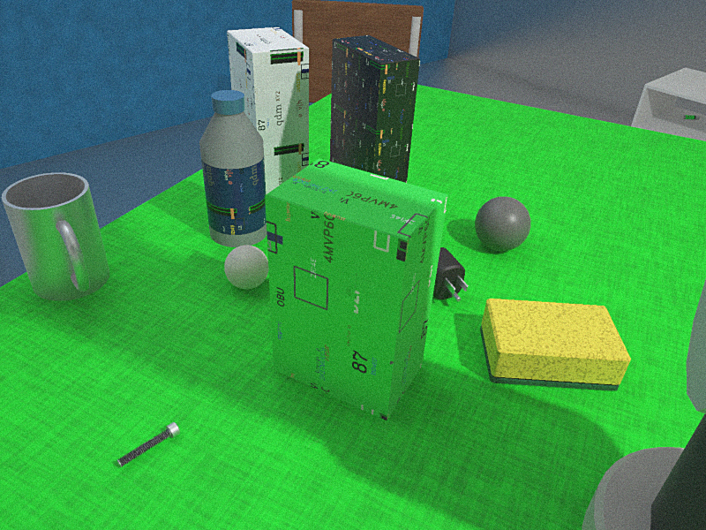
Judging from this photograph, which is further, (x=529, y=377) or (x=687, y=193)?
(x=687, y=193)

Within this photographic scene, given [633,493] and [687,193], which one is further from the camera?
[687,193]

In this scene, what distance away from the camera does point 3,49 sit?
7.999 feet

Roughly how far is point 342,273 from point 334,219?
0.04m

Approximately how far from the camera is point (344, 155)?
0.61 m

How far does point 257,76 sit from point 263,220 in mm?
152

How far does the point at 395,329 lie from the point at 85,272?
26.7 cm

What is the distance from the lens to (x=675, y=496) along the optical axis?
30.0 centimetres

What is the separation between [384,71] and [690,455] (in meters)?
0.37

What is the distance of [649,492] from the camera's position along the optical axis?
1.124 ft

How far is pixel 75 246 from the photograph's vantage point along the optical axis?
18.18 inches

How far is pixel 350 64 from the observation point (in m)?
0.55

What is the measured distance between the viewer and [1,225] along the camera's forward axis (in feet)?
7.39

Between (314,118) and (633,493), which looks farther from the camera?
(314,118)

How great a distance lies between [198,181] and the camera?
0.71m

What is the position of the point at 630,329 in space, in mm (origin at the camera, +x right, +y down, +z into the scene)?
(248, 57, 518)

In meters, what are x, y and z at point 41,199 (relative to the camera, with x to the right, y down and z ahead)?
(-0.280, -0.059, 0.520)
